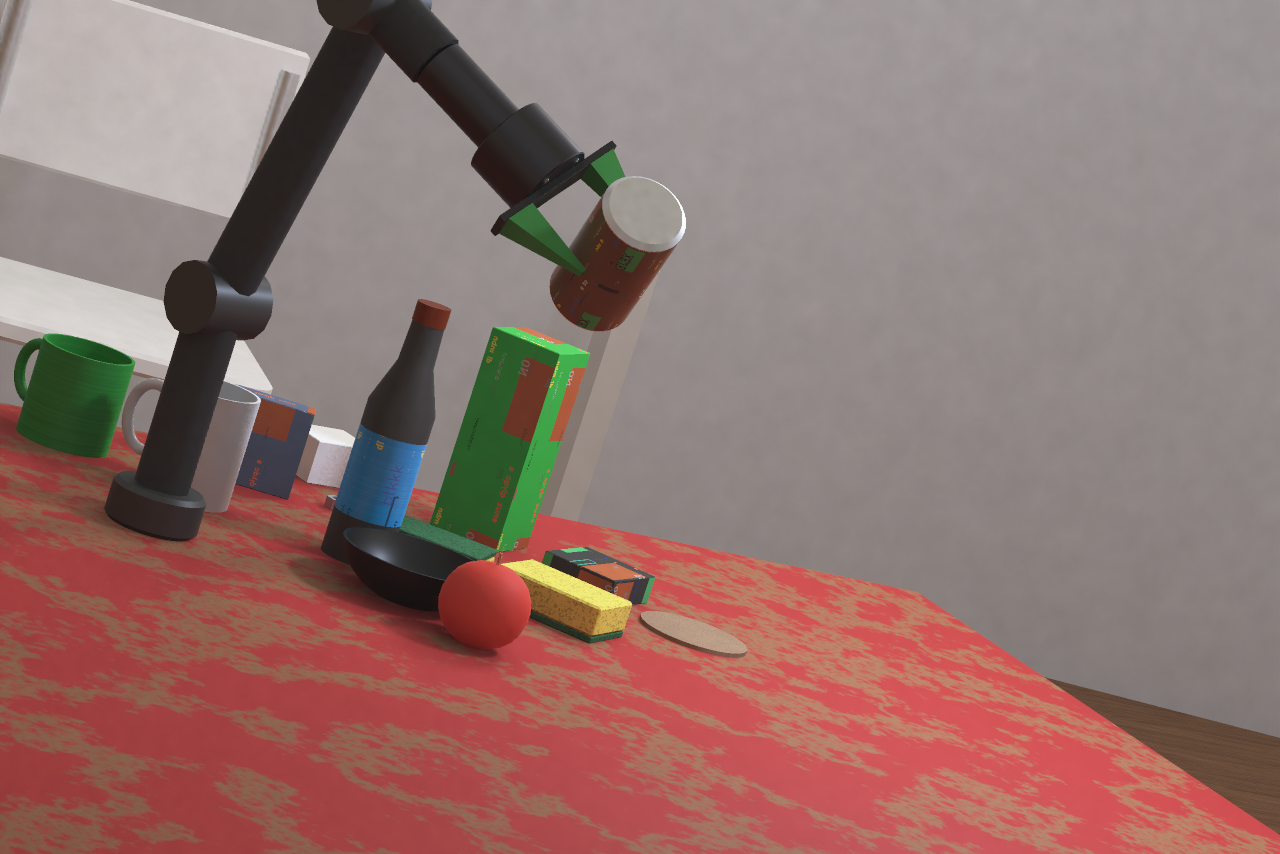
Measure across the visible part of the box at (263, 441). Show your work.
Physical size ≈ 8.6 cm
Edges: (250, 488), (277, 397)
Apparent size = √((277 - 250)² + (488 - 397)²) = 95 px
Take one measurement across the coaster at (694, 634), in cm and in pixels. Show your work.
Physical size ≈ 10.0 cm
Edges: (640, 616), (746, 652)
Apparent size = √((746 - 640)² + (652 - 616)²) = 112 px
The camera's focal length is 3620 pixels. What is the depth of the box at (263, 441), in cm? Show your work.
Depth = focal length × physical size / apparent size = 3620 × 8.6 / 95 = 327.7 cm
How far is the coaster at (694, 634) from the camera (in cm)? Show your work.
Depth = focal length × physical size / apparent size = 3620 × 10.0 / 112 = 323.2 cm
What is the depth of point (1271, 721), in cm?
696.3
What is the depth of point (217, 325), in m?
2.93
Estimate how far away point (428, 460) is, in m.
6.42
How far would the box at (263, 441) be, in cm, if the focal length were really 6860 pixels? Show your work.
Depth = focal length × physical size / apparent size = 6860 × 8.6 / 95 = 621.0 cm
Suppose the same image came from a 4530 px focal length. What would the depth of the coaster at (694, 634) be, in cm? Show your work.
Depth = focal length × physical size / apparent size = 4530 × 10.0 / 112 = 404.5 cm
